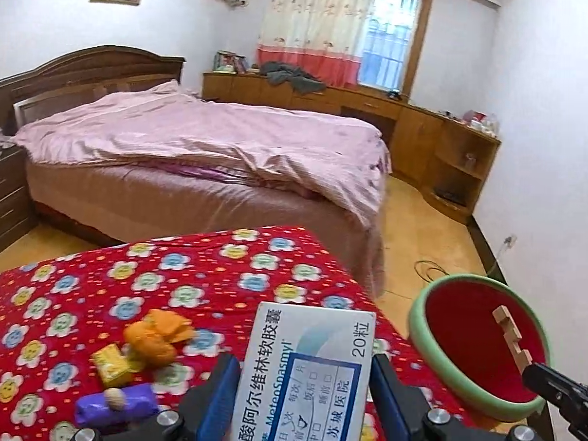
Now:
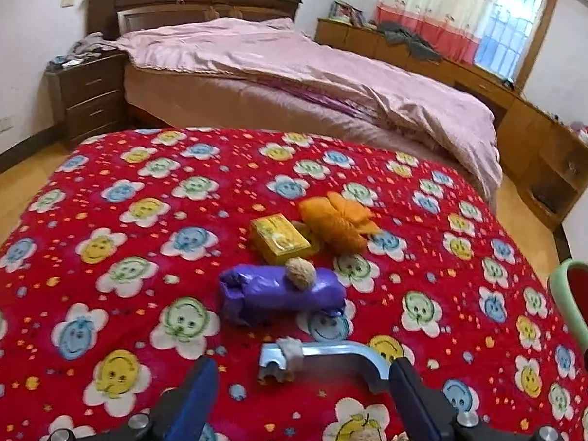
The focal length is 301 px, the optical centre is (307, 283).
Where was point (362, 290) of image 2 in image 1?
[176, 394]
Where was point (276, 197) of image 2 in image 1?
[116, 322]
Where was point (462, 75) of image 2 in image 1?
[346, 98]
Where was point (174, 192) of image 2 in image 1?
[48, 332]
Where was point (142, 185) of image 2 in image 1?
[27, 328]
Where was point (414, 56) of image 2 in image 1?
[298, 91]
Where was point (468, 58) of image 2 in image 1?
[352, 80]
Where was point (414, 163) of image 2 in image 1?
[253, 237]
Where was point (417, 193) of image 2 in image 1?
[246, 275]
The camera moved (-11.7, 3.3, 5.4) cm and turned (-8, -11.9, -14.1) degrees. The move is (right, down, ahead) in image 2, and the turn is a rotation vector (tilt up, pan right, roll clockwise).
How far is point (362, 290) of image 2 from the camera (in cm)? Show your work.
Same point in image 1: (176, 394)
Lens distortion: too large to triangulate
Depth ≈ 20.7 cm
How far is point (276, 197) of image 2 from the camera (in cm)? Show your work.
Same point in image 1: (116, 322)
Lens distortion: too large to triangulate
Depth ≈ 25.8 cm
